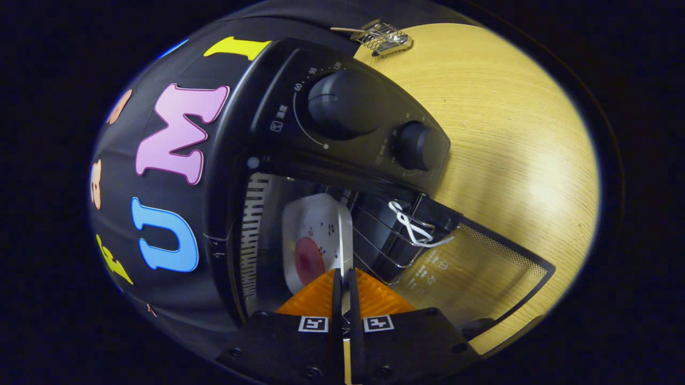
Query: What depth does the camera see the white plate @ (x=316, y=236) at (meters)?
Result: 0.179m
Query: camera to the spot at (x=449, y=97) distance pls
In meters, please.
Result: 0.158m
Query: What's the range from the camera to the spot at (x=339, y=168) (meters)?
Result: 0.093m
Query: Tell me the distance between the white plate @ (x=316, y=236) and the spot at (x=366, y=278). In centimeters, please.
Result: 7.9cm
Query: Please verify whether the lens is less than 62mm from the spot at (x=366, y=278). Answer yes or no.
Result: no
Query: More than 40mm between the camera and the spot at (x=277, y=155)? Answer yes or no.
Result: yes
